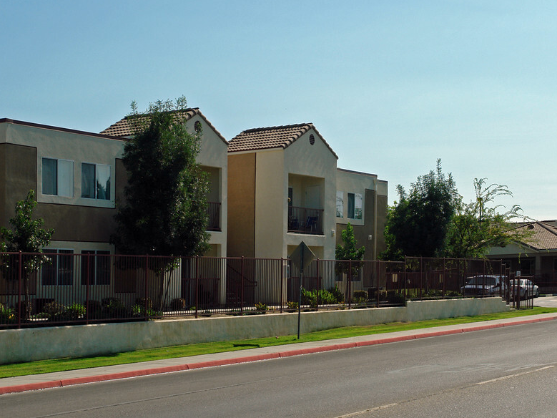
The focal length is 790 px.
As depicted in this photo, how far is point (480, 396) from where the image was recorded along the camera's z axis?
12.2m

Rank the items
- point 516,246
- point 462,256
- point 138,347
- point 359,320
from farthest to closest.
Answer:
1. point 516,246
2. point 462,256
3. point 359,320
4. point 138,347

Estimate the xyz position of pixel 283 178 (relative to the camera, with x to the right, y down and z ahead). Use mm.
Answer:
(238, -1386, 36014)

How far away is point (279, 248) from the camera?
1420 inches

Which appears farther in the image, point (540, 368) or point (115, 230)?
point (115, 230)

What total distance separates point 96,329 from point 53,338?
1264mm

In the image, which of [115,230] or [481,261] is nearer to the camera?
[115,230]

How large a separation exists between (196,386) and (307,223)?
950 inches

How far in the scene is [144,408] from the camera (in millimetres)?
12186

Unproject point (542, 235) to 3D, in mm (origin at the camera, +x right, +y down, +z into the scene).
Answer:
(24269, 2414, 71231)

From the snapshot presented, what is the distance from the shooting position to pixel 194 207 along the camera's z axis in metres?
27.8

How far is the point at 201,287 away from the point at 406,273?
35.3ft

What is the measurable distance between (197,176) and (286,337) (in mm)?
7691

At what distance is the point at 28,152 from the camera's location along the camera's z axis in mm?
27336

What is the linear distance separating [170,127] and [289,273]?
22.3 ft

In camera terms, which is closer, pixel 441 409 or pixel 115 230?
pixel 441 409

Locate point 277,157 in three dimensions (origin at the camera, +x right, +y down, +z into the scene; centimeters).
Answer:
(-6, -238, 3624)

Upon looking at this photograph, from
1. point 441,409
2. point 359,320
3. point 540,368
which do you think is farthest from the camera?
point 359,320

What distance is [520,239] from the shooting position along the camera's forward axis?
58164 mm

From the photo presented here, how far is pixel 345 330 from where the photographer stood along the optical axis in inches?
1081

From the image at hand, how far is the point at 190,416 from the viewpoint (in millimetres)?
11217

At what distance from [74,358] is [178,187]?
8739mm

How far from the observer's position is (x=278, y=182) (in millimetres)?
36126
